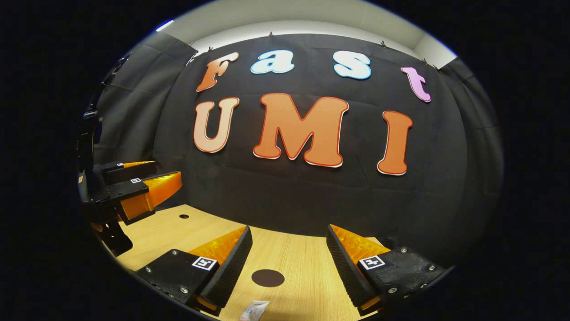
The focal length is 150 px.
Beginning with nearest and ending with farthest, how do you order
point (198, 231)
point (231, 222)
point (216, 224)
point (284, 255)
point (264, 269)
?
point (264, 269) < point (284, 255) < point (198, 231) < point (216, 224) < point (231, 222)

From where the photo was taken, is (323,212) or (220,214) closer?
(323,212)

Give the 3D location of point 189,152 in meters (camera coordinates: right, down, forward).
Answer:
(-0.542, -0.059, 0.685)

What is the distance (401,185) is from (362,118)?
1.181ft

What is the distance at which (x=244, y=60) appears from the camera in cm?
61.2

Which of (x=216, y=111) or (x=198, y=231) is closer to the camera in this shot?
(x=198, y=231)

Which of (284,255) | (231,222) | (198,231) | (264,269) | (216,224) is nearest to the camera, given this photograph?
(264,269)

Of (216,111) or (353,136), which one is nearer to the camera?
(353,136)

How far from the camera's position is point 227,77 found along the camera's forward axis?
626mm

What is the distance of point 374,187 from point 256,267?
0.532 metres

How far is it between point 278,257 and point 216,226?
32.9 cm

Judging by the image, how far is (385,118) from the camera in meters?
0.465

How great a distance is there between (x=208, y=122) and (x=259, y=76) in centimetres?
36.4

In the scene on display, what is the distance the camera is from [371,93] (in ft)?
1.561

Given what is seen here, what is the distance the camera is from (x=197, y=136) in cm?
66.6

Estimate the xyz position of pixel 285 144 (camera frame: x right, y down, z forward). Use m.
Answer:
(0.001, -0.070, 0.556)

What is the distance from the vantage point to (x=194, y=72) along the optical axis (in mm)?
659

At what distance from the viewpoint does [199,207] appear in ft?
2.225

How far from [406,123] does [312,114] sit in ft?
1.409

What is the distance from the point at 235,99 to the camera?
1.984 feet

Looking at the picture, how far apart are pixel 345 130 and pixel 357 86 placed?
25.1 centimetres

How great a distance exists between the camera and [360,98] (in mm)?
489

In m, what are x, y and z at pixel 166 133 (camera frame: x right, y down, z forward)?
(-0.723, -0.195, 0.646)
